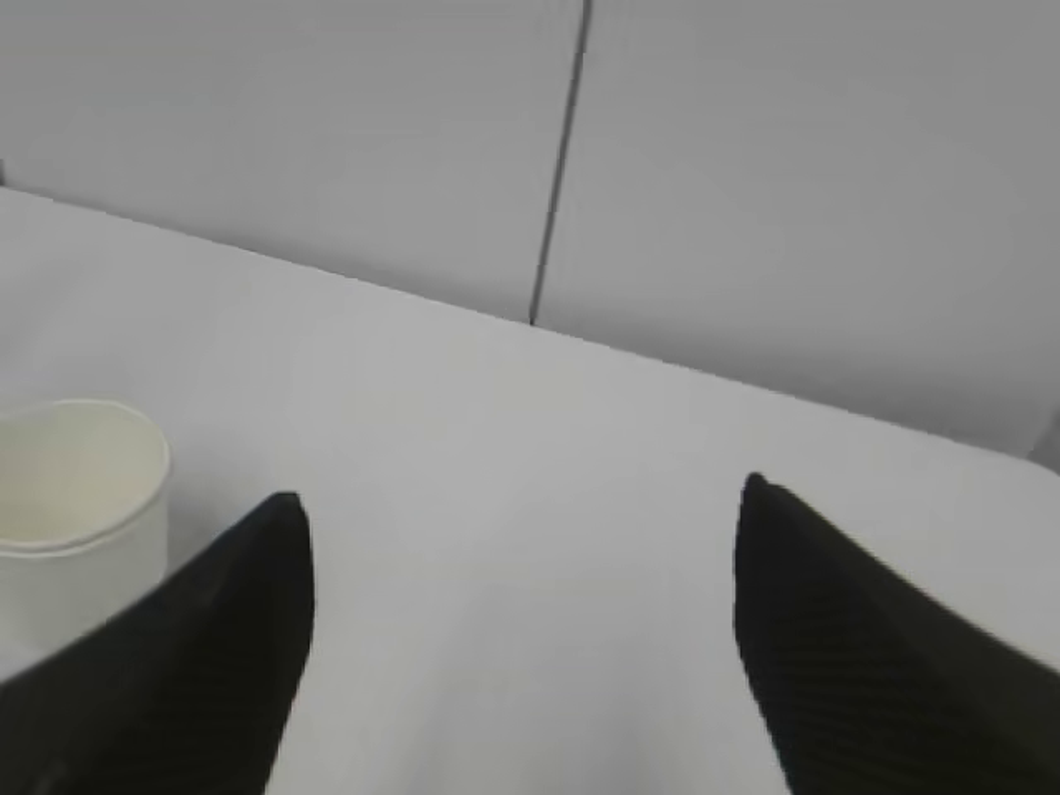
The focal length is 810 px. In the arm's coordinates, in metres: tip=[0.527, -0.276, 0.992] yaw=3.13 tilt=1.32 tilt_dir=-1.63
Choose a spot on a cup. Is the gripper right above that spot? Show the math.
Cup: at (77, 540)
Spot straight below the gripper: below the image
Offset right in the image ≈ -0.122 m
Offset up in the image ≈ 0.102 m
Image right, in the arm's axes = (cos(yaw), sin(yaw)) = (cos(3.13), sin(3.13)) = (-1.000, 0.012)
Image up, in the arm's axes = (-sin(yaw), cos(yaw)) = (-0.012, -1.000)
Move = offset right × image right + offset up × image up = -0.122 × (-1.000, 0.012) + 0.102 × (-0.012, -1.000) = (0.121, -0.103) m
New position = tip + move = (0.527, -0.276) + (0.121, -0.103) = (0.648, -0.379) m
Distance to move = √(0.121² + (-0.103)²) = 0.159 m
Lined up (within 0.02 m)? 0.159 ≥ 0.02, so no
